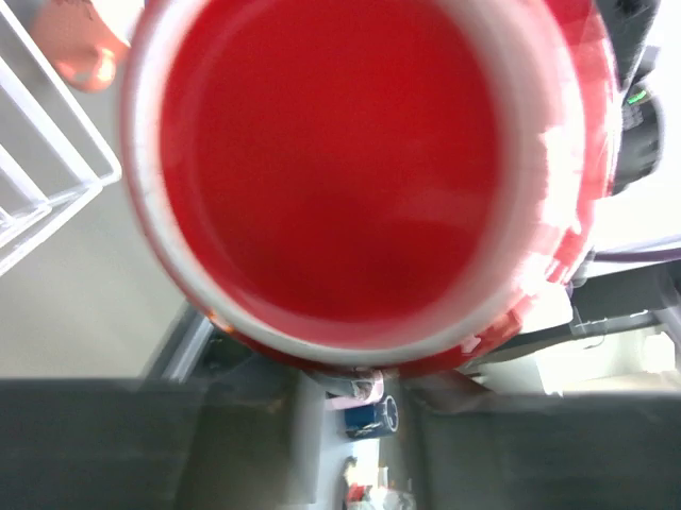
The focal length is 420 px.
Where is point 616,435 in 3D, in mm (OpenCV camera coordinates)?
(20, 13, 31)

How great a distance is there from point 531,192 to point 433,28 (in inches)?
1.18

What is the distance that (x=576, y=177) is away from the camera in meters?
0.062

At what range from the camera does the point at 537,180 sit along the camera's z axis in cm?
6.3

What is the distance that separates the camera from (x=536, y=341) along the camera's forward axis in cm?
48.7

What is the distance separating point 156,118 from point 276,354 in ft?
0.163

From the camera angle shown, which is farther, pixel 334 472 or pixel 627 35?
pixel 334 472

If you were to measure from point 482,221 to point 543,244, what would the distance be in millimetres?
10

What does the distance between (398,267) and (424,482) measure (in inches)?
1.39

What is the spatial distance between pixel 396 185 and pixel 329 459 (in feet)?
2.516

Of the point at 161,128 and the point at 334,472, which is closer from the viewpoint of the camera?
the point at 161,128

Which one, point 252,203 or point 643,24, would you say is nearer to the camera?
point 252,203

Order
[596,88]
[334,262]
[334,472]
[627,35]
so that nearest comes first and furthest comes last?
[596,88], [334,262], [627,35], [334,472]

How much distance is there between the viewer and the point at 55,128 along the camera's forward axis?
0.294m

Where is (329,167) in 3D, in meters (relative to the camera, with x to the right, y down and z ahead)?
(-0.003, -0.016, 0.077)

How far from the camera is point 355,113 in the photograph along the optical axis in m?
0.074

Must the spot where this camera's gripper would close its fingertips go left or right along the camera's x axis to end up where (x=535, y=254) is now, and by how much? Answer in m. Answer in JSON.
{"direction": "right", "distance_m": 0.029}

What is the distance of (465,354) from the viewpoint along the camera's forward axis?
0.245 feet

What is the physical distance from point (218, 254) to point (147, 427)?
5.3 cm

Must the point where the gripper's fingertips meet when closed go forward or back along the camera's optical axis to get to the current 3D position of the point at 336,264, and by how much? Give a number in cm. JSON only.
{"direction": "back", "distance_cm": 6.9}

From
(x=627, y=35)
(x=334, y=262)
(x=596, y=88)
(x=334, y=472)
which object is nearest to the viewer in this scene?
(x=596, y=88)

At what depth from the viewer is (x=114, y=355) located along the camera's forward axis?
412 mm

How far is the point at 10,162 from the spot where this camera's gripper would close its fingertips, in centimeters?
32.2

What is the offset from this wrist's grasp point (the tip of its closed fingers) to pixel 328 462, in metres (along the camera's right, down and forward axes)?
(-0.032, 0.349, 0.584)

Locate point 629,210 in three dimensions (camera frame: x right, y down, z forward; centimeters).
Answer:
(47.9, -7.6, 69.6)

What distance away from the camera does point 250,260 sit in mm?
84

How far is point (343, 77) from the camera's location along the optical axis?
7.2cm
